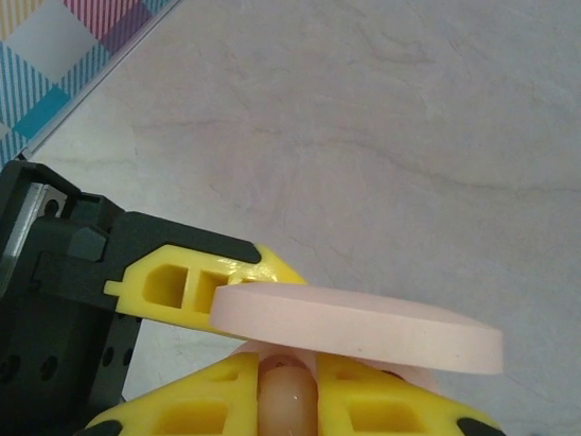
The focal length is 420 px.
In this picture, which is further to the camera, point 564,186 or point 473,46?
point 473,46

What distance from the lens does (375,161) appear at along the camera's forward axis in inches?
16.49

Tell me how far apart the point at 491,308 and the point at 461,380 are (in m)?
0.065

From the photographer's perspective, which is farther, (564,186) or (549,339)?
(564,186)

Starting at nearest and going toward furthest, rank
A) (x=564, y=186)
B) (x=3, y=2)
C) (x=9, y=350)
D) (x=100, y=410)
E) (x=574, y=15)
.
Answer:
1. (x=9, y=350)
2. (x=100, y=410)
3. (x=564, y=186)
4. (x=574, y=15)
5. (x=3, y=2)

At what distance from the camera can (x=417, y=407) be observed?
6.8 cm

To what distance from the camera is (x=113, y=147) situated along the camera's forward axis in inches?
19.75

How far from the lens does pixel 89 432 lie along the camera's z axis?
0.196ft

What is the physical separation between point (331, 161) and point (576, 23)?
0.905 ft

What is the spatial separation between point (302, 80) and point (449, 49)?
0.515ft

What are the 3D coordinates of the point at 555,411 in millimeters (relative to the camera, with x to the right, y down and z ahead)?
(204, 149, 323)

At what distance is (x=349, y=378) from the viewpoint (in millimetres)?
78

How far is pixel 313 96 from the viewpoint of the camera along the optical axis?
0.459m

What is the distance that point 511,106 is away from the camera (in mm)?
404

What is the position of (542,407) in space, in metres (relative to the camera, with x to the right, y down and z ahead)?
(0.196, 0.148, 0.325)

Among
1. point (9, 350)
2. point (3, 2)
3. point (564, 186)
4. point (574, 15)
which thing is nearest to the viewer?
point (9, 350)

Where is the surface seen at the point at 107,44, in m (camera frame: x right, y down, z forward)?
(-0.267, -0.254, 0.597)

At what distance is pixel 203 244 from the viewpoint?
109 mm

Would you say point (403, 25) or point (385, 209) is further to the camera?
point (403, 25)

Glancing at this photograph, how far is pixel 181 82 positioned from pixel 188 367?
33.2cm

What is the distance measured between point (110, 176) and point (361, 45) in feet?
1.072

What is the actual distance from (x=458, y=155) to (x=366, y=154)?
0.286ft

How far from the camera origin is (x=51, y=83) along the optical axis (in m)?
0.571
